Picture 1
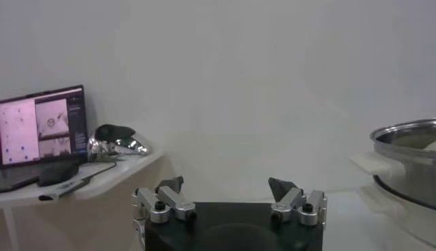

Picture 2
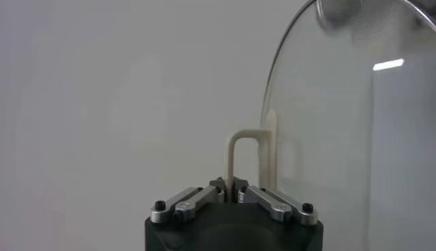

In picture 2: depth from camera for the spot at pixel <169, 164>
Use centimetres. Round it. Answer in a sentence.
From the lens, the spot at pixel <169, 164> is about 62 centimetres away.

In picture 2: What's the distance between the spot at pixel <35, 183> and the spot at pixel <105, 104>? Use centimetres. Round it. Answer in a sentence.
The distance separating the spot at pixel <35, 183> and the spot at pixel <105, 104> is roughly 34 centimetres.

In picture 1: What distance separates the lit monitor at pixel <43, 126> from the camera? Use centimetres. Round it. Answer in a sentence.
The scene depth at the lit monitor at pixel <43, 126> is 80 centimetres.

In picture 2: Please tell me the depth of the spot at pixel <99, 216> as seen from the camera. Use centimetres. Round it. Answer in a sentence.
The distance from the camera to the spot at pixel <99, 216> is 65 centimetres.

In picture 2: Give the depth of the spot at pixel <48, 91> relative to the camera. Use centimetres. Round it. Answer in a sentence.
Measured from the camera, the spot at pixel <48, 91> is 67 centimetres away.

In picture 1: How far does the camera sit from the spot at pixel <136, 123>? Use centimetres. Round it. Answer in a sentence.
The z-distance from the camera to the spot at pixel <136, 123> is 77 centimetres.

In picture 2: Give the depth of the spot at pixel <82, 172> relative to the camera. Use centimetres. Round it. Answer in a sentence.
In camera coordinates, the spot at pixel <82, 172> has a depth of 66 centimetres.

